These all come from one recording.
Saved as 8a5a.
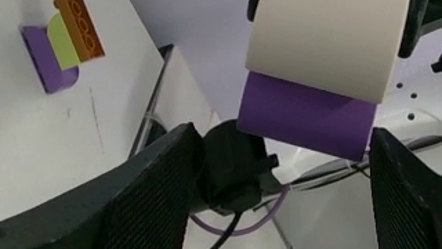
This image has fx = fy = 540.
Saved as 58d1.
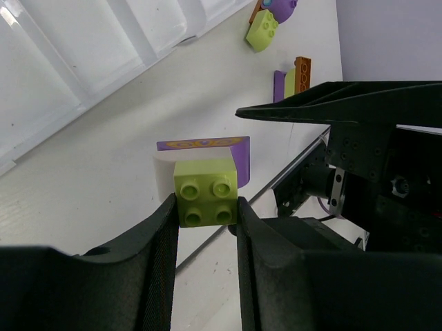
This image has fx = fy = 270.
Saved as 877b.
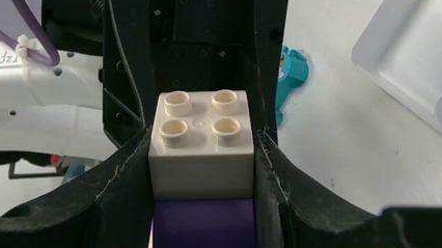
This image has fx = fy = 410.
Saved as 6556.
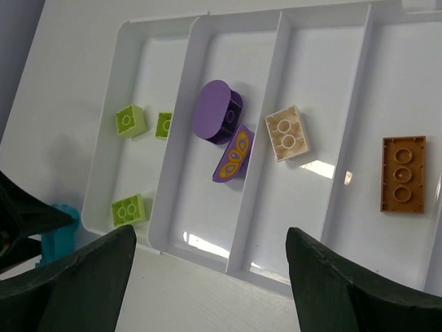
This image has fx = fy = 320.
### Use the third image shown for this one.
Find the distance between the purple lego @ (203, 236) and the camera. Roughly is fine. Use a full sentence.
From where the picture was taken, the purple lego @ (203, 236) is about 12 centimetres away.

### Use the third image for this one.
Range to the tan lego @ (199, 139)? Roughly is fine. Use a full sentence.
The tan lego @ (199, 139) appears at a camera distance of 13 centimetres.

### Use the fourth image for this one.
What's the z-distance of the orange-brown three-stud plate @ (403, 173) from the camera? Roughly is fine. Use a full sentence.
Along the camera's viewing axis, the orange-brown three-stud plate @ (403, 173) is 26 centimetres out.

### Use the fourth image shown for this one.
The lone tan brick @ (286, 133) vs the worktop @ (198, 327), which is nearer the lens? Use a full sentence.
Between the lone tan brick @ (286, 133) and the worktop @ (198, 327), the one that comes first in depth is the lone tan brick.

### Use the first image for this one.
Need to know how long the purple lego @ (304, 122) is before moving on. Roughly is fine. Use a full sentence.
The longest side of the purple lego @ (304, 122) is approximately 3 centimetres.

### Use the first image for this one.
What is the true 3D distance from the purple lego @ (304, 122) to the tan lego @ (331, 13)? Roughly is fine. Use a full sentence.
The vector from the purple lego @ (304, 122) to the tan lego @ (331, 13) has a length of 3 centimetres.

